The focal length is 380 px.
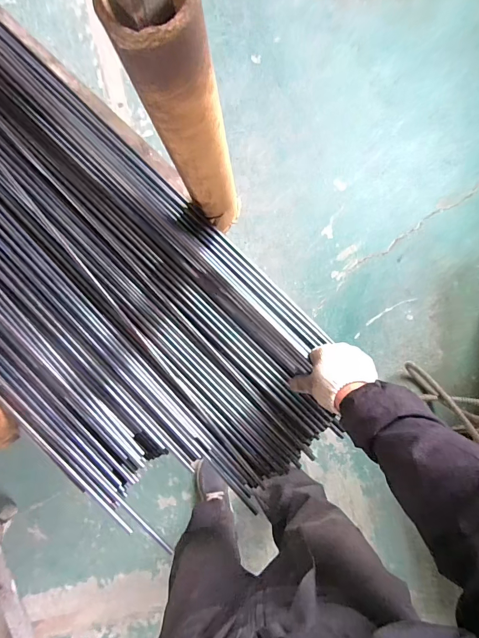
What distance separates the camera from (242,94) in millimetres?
1502

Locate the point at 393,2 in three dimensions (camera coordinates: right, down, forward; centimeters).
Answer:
(60.2, -123.3, 151.6)

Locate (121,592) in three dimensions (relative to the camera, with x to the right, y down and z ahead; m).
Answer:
(-0.395, 0.923, 1.269)

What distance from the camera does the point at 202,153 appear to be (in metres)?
0.519

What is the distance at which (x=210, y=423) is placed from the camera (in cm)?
73.8

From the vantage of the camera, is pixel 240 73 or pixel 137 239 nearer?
pixel 137 239

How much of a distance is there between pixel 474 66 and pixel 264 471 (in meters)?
1.662

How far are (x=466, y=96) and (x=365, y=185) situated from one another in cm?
51.2

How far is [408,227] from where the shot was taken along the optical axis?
4.509 feet

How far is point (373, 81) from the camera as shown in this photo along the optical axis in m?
1.460

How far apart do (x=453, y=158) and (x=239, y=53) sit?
91.0 cm

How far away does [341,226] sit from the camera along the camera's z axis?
1.385 metres

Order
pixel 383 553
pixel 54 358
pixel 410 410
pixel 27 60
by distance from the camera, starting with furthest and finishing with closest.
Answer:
1. pixel 383 553
2. pixel 27 60
3. pixel 54 358
4. pixel 410 410

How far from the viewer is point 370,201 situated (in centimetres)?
138.7

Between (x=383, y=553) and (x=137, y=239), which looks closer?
(x=137, y=239)

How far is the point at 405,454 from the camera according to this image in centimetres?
42.1

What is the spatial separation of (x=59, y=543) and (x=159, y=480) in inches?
15.58

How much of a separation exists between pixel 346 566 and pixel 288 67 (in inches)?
64.16

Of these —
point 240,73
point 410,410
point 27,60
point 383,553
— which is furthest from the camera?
point 240,73

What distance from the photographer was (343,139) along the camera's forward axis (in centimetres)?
141.5

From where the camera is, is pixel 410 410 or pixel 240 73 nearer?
pixel 410 410

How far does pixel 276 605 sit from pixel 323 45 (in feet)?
5.711

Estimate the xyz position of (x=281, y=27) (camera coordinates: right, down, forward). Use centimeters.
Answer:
(16.7, -113.8, 152.3)
